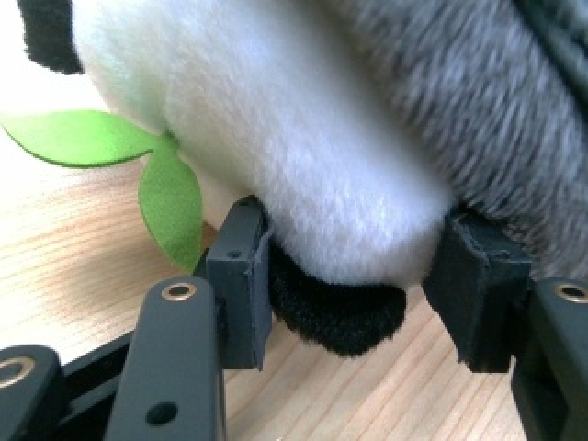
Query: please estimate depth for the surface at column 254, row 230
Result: 8.4 centimetres
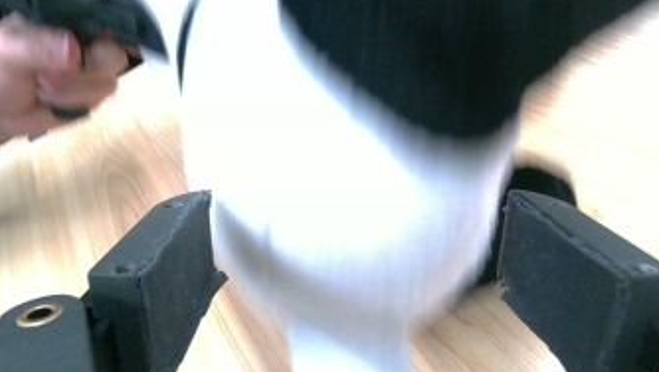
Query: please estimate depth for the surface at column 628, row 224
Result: 22.5 centimetres
